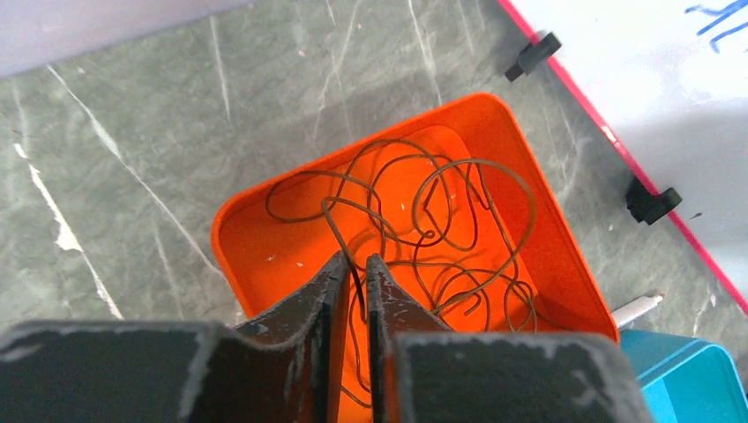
Question: Along the horizontal axis of the image, is the orange tray seen at (271, 251) left or right of the teal bin seen at (699, 379)?
Answer: left

Question: Answer up or down. In the frame, which way is the orange tray seen at (271, 251) from the teal bin seen at (699, 379)?
Answer: up

